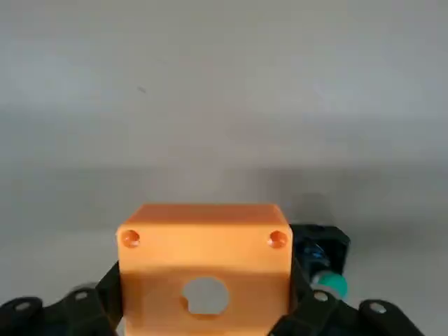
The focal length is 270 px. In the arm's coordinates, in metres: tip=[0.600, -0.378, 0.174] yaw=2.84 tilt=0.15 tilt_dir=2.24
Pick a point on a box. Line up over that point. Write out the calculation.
Box: at (204, 266)
Where the gripper would land: (203, 184)
Error right in the image ≈ -0.003 m
Error up in the image ≈ 0.018 m (as if seen from straight overhead; perspective puts the point's pixel below the landing spot)
Image right, in the arm's axes = (cos(yaw), sin(yaw)) = (cos(2.84), sin(2.84)) = (-0.955, 0.297)
Image up, in the arm's axes = (-sin(yaw), cos(yaw)) = (-0.297, -0.955)
Move = error right × image right + error up × image up = -0.003 × (-0.955, 0.297) + 0.018 × (-0.297, -0.955) = (-0.002, -0.018) m
New position = tip + move = (0.600, -0.378) + (-0.002, -0.018) = (0.598, -0.396) m
Distance to move = √((-0.002)² + (-0.018)²) = 0.018 m
Lined up before the move (within 0.02 m)? 0.018 < 0.02, so yes
